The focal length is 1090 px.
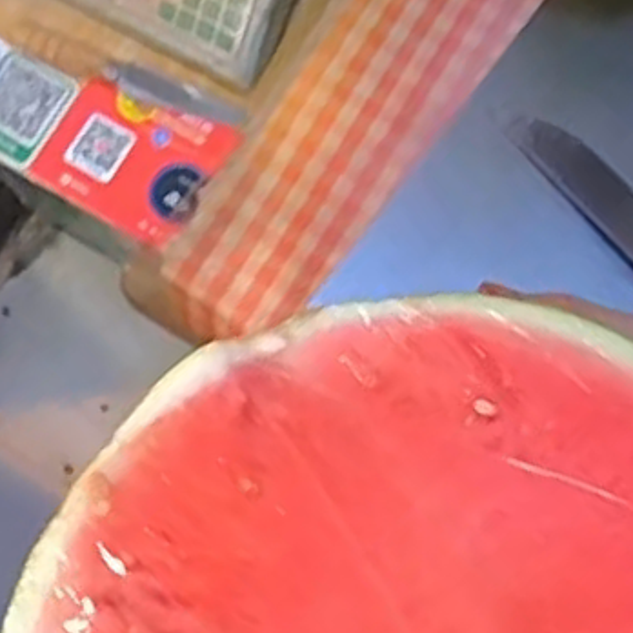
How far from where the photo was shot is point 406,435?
1.061ft

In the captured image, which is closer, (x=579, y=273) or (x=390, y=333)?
(x=390, y=333)

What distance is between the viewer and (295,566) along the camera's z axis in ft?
0.99

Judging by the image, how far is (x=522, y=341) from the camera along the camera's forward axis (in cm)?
34.2

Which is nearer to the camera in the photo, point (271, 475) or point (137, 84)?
point (271, 475)

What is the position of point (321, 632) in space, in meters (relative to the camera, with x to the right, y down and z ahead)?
(0.001, 0.084, 0.290)

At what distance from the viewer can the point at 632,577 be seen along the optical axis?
0.30 metres

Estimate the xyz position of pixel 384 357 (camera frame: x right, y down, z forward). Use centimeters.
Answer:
(2.1, 1.3, 33.8)

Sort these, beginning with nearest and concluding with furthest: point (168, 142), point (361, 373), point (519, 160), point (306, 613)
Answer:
1. point (306, 613)
2. point (361, 373)
3. point (519, 160)
4. point (168, 142)

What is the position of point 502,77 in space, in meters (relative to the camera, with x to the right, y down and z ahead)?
(0.119, -0.153, 0.699)

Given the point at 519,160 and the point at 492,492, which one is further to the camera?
the point at 519,160

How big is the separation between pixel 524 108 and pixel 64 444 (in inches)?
36.63

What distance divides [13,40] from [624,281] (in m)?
0.53

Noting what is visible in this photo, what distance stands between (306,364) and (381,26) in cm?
43.3

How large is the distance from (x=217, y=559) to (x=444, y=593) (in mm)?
63

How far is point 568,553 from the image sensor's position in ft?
0.99

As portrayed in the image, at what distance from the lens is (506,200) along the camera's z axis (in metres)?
0.69

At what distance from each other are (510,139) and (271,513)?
0.43 meters

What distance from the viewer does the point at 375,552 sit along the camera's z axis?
0.30 metres

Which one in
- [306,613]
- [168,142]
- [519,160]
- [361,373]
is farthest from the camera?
[168,142]

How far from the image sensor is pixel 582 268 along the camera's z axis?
0.68m

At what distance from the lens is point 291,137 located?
2.313ft

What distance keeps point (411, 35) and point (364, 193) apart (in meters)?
0.11
